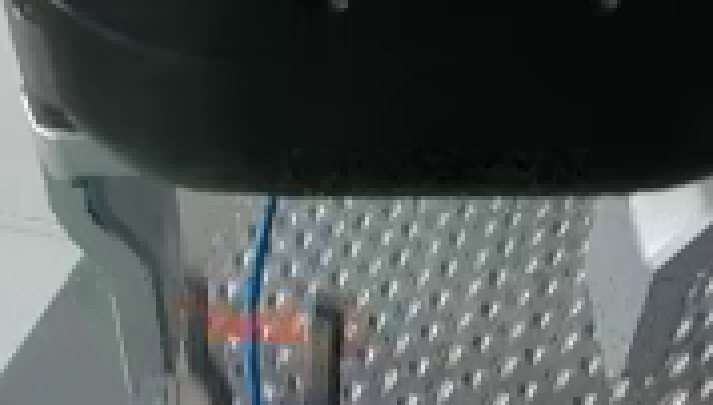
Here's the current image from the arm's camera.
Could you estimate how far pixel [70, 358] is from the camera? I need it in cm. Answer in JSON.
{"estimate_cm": 43.6}
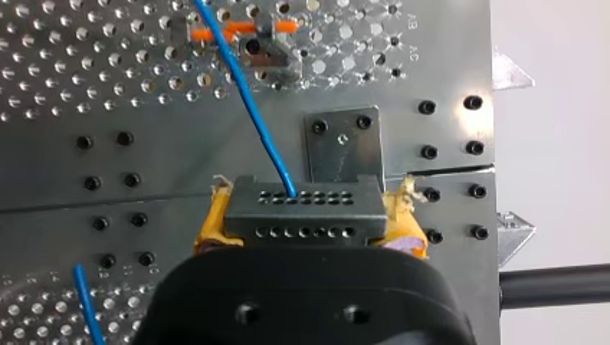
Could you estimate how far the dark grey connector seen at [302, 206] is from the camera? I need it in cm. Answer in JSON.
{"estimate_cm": 12.0}
